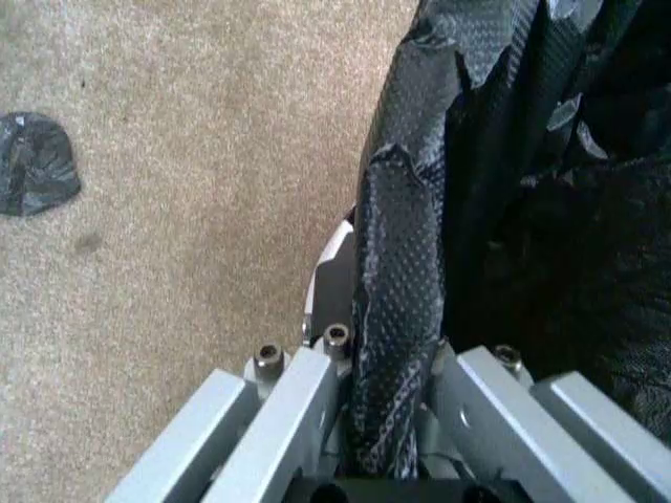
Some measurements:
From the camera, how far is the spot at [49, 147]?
262mm from the camera.
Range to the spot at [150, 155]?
286mm from the camera.
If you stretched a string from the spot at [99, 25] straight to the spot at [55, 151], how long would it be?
I'd say 89mm.
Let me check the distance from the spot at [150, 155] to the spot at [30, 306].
Estimated: 121mm.
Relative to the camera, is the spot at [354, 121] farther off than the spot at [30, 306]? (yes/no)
yes
